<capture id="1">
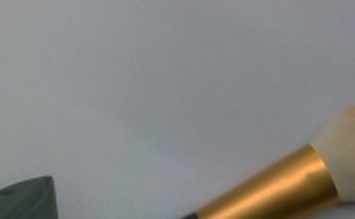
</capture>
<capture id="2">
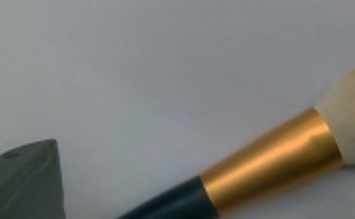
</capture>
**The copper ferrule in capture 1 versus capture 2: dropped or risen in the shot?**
dropped

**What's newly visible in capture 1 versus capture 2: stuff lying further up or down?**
up

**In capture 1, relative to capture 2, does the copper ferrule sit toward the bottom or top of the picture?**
bottom

